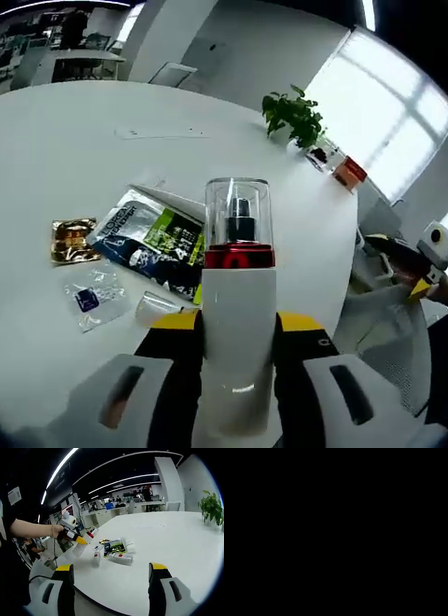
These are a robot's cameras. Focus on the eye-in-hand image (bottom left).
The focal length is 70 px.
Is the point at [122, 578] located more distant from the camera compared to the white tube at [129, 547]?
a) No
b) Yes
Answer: a
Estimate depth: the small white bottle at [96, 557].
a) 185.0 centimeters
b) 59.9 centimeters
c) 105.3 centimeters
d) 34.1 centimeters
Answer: d
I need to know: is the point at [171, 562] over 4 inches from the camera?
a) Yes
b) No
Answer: a
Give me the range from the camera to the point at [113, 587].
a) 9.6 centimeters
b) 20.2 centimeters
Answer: b
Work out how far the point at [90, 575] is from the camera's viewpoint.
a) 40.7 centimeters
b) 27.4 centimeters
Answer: b
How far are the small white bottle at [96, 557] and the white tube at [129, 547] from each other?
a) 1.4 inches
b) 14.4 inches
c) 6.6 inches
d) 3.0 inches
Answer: c
